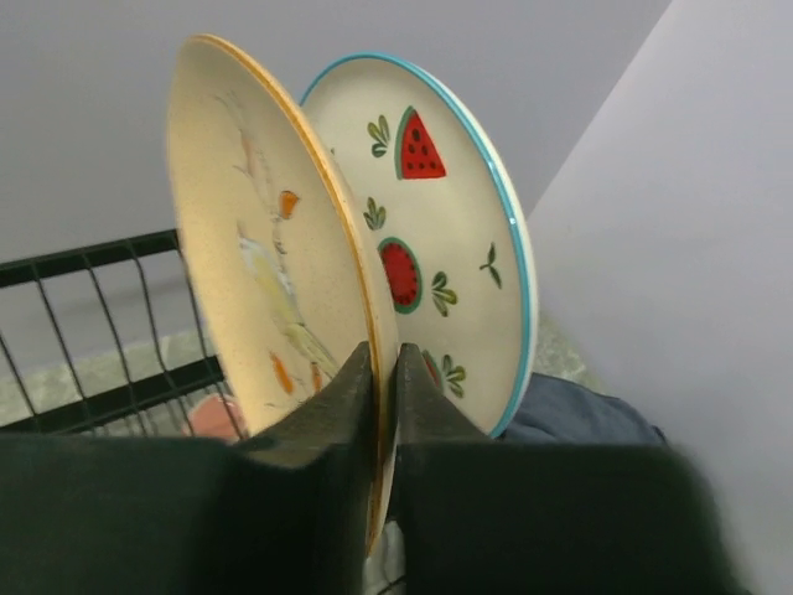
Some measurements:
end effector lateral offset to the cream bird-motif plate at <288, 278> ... 0.04 metres to the left
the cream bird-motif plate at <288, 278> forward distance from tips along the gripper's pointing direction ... 0.05 metres
